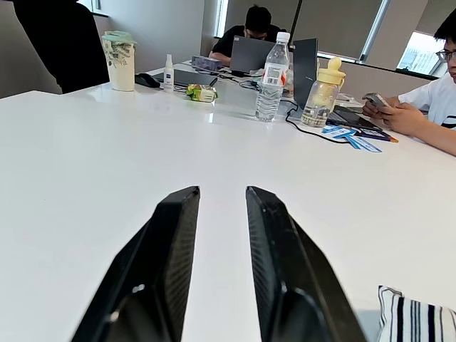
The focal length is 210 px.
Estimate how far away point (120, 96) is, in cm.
59.7
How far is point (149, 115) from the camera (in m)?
0.515
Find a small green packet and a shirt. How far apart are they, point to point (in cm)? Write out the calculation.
Small green packet: pixel (200, 92), depth: about 68.8 cm
Shirt: pixel (436, 97), depth: about 89.1 cm
Offset across the image: about 95.9 cm
Depth offset = 89.1 - 68.8 = 20.3 cm
Distance = sqrt(offset across the image^2 + depth offset^2) = sqrt(95.9^2 + 20.3^2) = 98.0 cm
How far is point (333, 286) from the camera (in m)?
0.057
